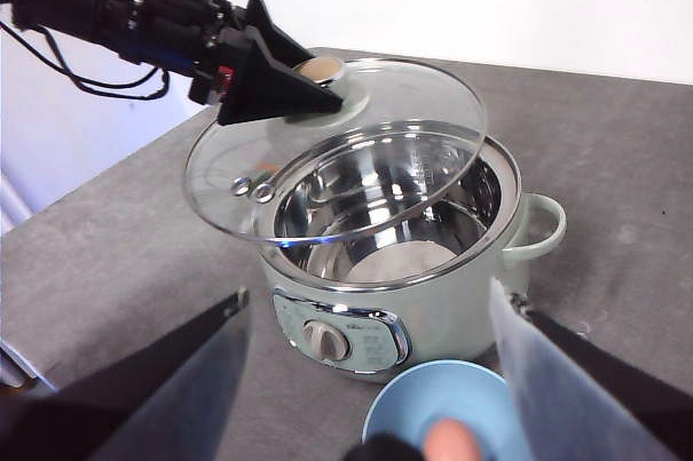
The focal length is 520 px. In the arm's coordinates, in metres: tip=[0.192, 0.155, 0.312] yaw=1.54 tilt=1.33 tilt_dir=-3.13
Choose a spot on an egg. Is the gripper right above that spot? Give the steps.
Egg: pixel (454, 448)
Going straight down, the gripper lands: below the image
Offset right in the image ≈ 0.020 m
Offset up in the image ≈ 0.103 m
Image right, in the arm's axes = (cos(yaw), sin(yaw)) = (cos(1.54), sin(1.54)) = (0.031, 1.000)
Image up, in the arm's axes = (-sin(yaw), cos(yaw)) = (-1.000, 0.031)
Move = offset right × image right + offset up × image up = 0.020 × (0.031, 1.000) + 0.103 × (-1.000, 0.031) = (-0.102, 0.023) m
New position = tip + move = (0.192, 0.155) + (-0.102, 0.023) = (0.090, 0.178) m
Length of the move = √((-0.102)² + 0.023²) = 0.105 m
Lined up (within 0.02 m)? 0.105 ≥ 0.02, so no
